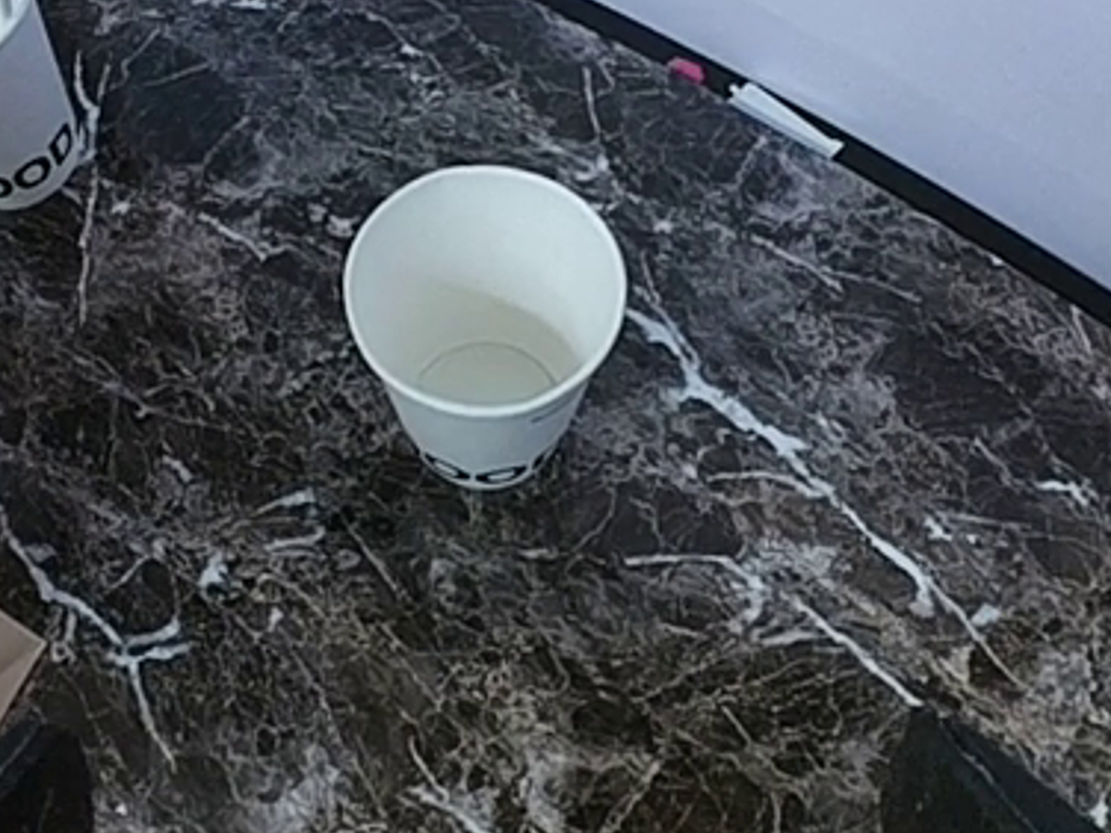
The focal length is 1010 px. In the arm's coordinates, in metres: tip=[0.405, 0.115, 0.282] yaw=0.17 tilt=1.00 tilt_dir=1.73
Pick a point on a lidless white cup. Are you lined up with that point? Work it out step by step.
Lidless white cup: pixel (483, 282)
Going straight down, the gripper lands at: (472, 824)
Gap right in the image ≈ 0.003 m
Gap up in the image ≈ 0.188 m
Image right, in the arm's axes = (cos(yaw), sin(yaw)) = (cos(0.17), sin(0.17)) = (0.986, 0.169)
Image up, in the arm's axes = (-sin(yaw), cos(yaw)) = (-0.169, 0.986)
Move = gap right × image right + gap up × image up = 0.003 × (0.986, 0.169) + 0.188 × (-0.169, 0.986) = (-0.029, 0.186) m
Target = tip + move = (0.405, 0.115) + (-0.029, 0.186) = (0.376, 0.301) m
Length of the move = √((-0.029)² + 0.186²) = 0.188 m
Lined up (within 0.02 m)? 0.188 ≥ 0.02, so no
